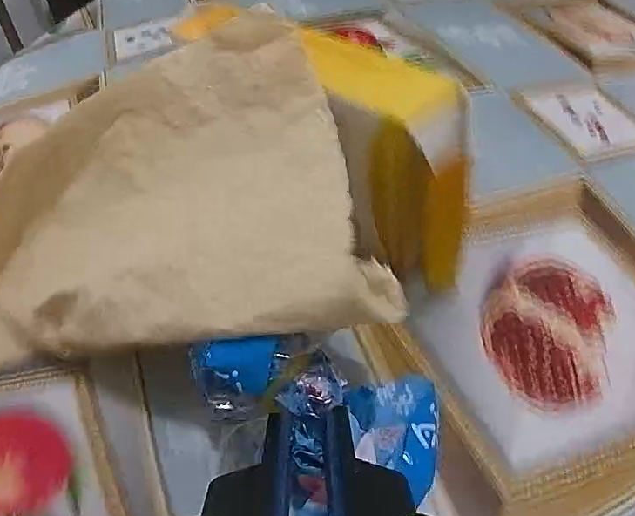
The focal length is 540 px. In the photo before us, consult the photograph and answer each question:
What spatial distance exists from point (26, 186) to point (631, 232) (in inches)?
9.65

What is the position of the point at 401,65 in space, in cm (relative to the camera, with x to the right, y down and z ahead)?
(2.6, -6.1, 16.2)

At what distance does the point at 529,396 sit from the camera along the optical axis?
0.530ft

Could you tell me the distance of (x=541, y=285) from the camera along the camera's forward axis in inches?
7.51

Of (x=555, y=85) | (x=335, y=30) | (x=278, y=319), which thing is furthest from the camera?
(x=335, y=30)

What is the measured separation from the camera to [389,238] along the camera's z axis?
174 mm

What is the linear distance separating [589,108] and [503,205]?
10.9 cm

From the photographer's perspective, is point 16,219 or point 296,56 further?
point 16,219

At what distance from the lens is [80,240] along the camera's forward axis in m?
0.161

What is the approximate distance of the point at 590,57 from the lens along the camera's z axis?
0.311 m

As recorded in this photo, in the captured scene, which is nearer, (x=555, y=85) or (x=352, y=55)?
(x=352, y=55)

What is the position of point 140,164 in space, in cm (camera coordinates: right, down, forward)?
(-5.6, -3.0, 16.3)

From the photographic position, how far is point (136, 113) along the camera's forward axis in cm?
16.8

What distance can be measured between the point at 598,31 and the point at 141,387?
1.266 ft

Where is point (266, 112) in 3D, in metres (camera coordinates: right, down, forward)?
(-0.015, -0.044, 0.156)

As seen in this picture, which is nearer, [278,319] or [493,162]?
[278,319]

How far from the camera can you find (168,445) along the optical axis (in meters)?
0.158

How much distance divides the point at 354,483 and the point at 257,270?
60mm

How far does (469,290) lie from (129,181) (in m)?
0.124

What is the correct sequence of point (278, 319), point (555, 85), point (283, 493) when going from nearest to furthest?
point (283, 493)
point (278, 319)
point (555, 85)

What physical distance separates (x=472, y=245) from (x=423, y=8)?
242 mm

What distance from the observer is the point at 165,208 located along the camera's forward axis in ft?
0.506

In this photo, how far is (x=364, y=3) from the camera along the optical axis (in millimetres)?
376
